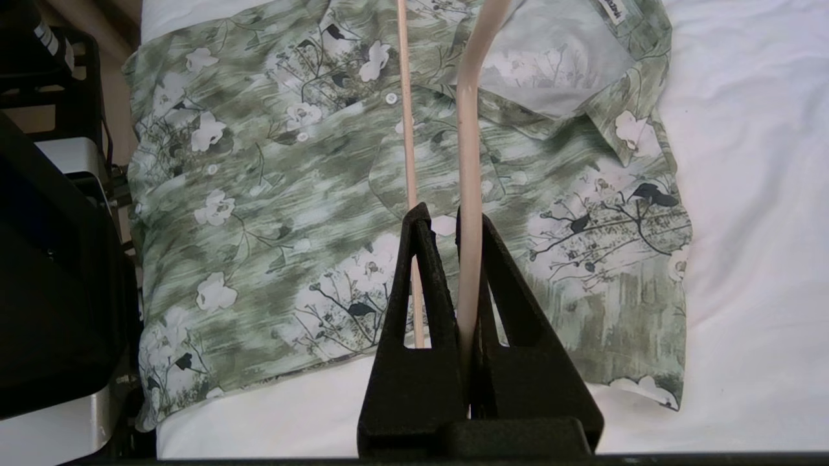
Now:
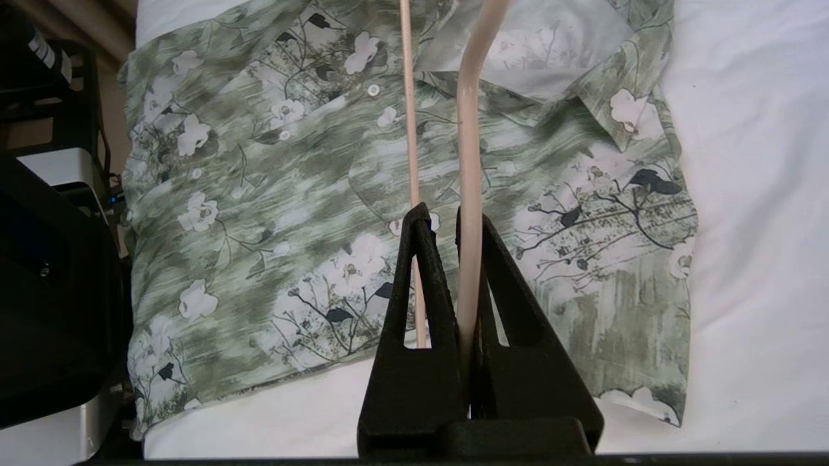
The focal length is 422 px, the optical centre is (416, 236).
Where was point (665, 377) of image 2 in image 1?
[665, 367]
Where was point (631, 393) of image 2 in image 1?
[637, 381]
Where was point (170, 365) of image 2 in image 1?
[187, 355]
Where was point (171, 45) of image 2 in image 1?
[184, 41]
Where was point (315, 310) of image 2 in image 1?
[338, 304]
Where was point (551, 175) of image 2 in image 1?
[561, 185]
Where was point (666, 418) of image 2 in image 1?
[667, 402]
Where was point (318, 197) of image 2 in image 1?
[338, 198]
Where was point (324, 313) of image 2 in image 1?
[346, 307]
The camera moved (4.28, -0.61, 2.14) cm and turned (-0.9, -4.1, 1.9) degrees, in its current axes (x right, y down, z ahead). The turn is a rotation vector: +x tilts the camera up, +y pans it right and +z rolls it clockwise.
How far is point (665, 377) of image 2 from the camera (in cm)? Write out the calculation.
In image 1: (665, 367)
Lens distortion: small
Corrected for the turn = (665, 367) rotated by (0.9, 4.1, -1.9) degrees = (711, 357)
Disparity in x = 711 − 665 = 46 px
Pixels from centre = 711 − 416 = 295 px
Depth = (focal length × move right − pixels from centre × move ahead) / disparity = (422 × 4.28 − 295 × 2.14) / 46 = (1806.16 − 631.3) / 46 = 1174.86 / 46 = 25.5 cm
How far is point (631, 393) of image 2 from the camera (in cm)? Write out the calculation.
In image 1: (637, 381)
Lens distortion: small
Corrected for the turn = (637, 381) rotated by (0.9, 4.1, -1.9) degrees = (681, 371)
Disparity in x = 681 − 631 = 50 px
Pixels from centre = 681 − 416 = 265 px
Depth = (focal length × move right − pixels from centre × move ahead) / disparity = (422 × 4.28 − 265 × 2.14) / 50 = (1806.16 − 567.1) / 50 = 1239.06 / 50 = 24.8 cm
